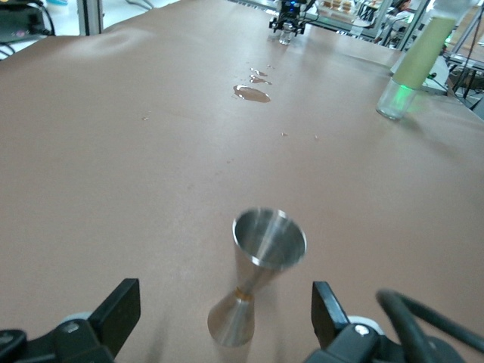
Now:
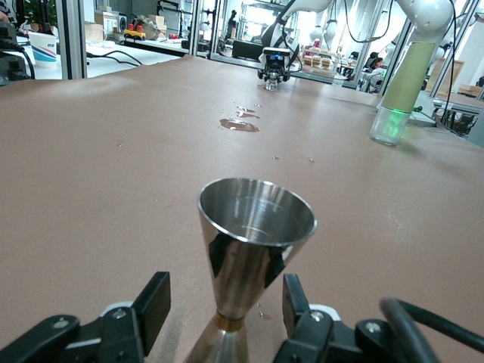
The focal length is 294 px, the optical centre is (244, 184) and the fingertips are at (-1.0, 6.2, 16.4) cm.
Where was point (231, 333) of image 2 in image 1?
[245, 302]
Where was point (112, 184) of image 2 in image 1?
[142, 164]
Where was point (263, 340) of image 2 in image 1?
[266, 309]
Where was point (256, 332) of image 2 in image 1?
[262, 304]
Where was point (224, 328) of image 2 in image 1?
[240, 298]
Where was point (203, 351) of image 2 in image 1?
[225, 309]
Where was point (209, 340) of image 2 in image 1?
[229, 302]
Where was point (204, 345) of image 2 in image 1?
[226, 306]
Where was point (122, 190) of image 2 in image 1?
[149, 173]
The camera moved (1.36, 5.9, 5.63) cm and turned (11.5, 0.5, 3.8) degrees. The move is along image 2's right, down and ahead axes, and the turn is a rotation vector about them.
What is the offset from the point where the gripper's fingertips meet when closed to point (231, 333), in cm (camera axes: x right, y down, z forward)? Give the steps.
Match in image 1: (245, 302)
Lens distortion: small
Without the rotation = (245, 302) rotated by (-11.5, -0.5, -3.8) degrees = (253, 377)
Parallax in y = 377 - 333 = 44 px
Pixels from centre = 377 - 184 = 193 px
Depth = (focal length * move down - pixels from centre * move ahead) / parallax = (294 * 5.9 - 193 * 5.63) / 44 = (1734.6 - 1086.59) / 44 = 648.01 / 44 = 14.7 cm
Right of the camera = (x - centre x) * depth / focal length = (231 - 244) * 14.7 / 294 = -0.7 cm
Down from the camera = (y - centre y) * depth / focal length = (333 - 184) * 14.7 / 294 = 7.4 cm
From the fingertips = (right, down, depth) - fingertips = (-0.7, 7.4, 14.7) - (-1.0, 6.2, 16.4) = (0.3, 1.2, -1.7) cm
Would closing now pinch that exact spot? maybe
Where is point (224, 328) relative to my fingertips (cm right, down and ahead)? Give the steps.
Match in image 1: (240, 298)
Lens distortion: small
Without the rotation = (240, 298) rotated by (-11.5, -0.5, -3.8) degrees = (247, 373)
Parallax in y = 373 - 328 = 45 px
Pixels from centre = 373 - 184 = 189 px
Depth = (focal length * move down - pixels from centre * move ahead) / parallax = (294 * 5.9 - 189 * 5.63) / 45 = (1734.6 - 1064.07) / 45 = 670.53 / 45 = 14.9 cm
Right of the camera = (x - centre x) * depth / focal length = (224 - 244) * 14.9 / 294 = -1.0 cm
Down from the camera = (y - centre y) * depth / focal length = (328 - 184) * 14.9 / 294 = 7.3 cm
From the fingertips = (right, down, depth) - fingertips = (-1.0, 7.3, 14.9) - (-1.0, 6.2, 16.4) = (0.0, 1.1, -1.5) cm
Would closing now pinch that exact spot? yes
